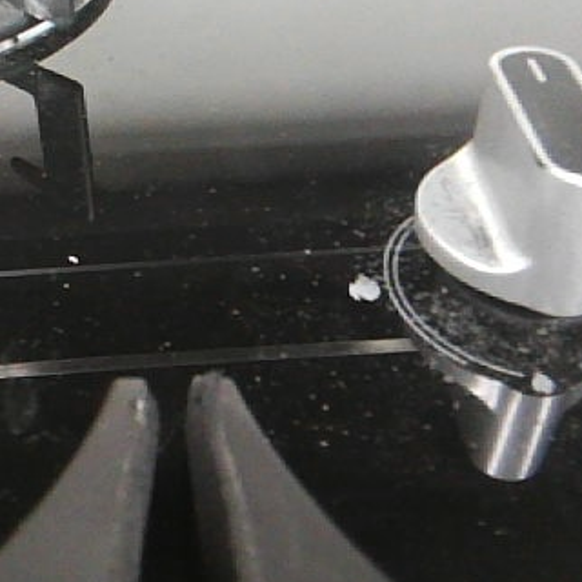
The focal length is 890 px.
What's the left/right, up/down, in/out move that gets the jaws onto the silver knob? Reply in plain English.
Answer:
The TCP reaches the silver knob after a tool-frame translation of 2.4 inches right, 0.6 inches up and 1.5 inches forward.
